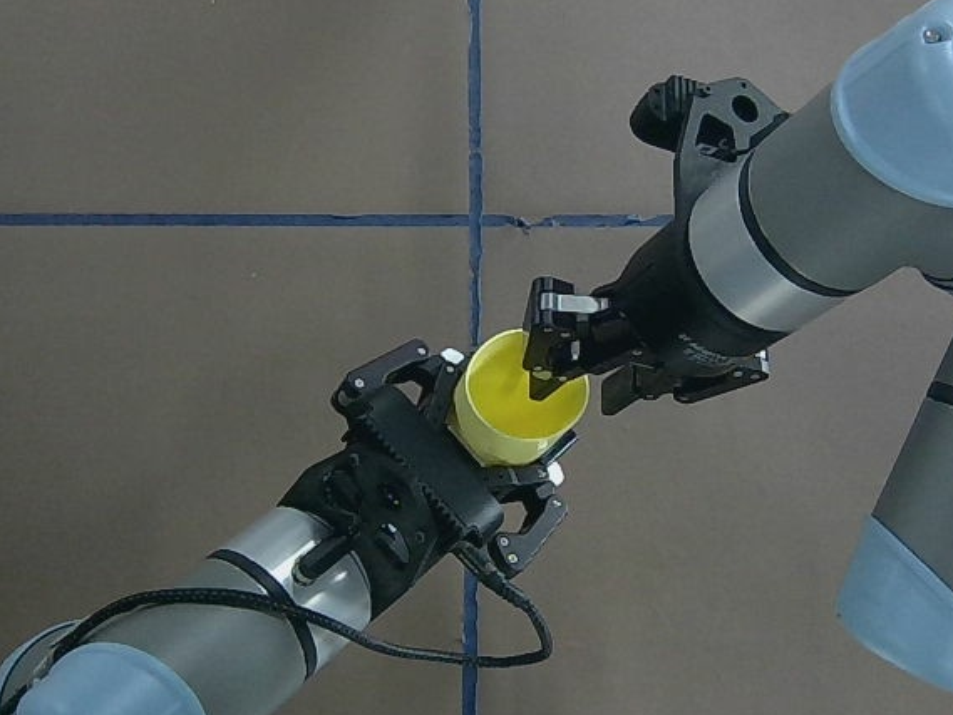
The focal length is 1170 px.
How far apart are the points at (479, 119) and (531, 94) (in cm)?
4.8
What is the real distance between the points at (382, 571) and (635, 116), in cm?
25.3
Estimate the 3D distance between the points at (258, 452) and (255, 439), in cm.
1.0
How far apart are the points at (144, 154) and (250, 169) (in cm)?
8.7
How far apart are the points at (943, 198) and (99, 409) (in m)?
0.62
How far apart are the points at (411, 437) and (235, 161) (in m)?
0.46
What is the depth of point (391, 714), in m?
0.77
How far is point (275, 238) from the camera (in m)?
0.89
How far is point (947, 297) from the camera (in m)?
0.88
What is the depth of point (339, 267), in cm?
88.5
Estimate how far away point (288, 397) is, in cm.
84.8
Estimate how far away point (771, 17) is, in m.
0.97
